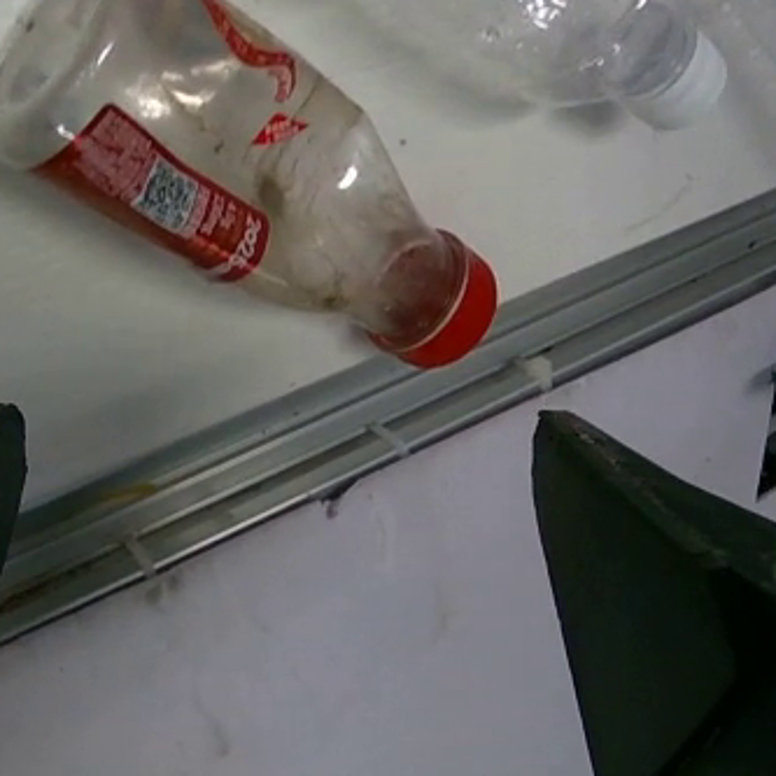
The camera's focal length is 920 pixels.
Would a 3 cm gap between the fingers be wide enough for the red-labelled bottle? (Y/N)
N
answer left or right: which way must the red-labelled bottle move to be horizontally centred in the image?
right
